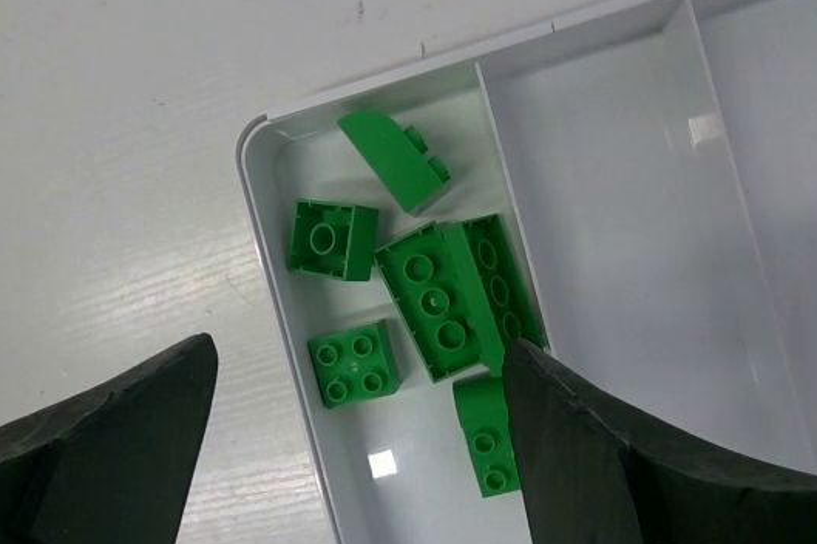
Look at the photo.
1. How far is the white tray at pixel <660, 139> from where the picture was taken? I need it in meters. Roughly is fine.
It's about 0.26 m away.
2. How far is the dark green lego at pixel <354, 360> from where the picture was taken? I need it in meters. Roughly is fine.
It's about 0.26 m away.
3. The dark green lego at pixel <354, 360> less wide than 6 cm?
Yes.
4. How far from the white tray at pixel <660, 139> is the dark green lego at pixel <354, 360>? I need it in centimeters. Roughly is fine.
Roughly 16 cm.
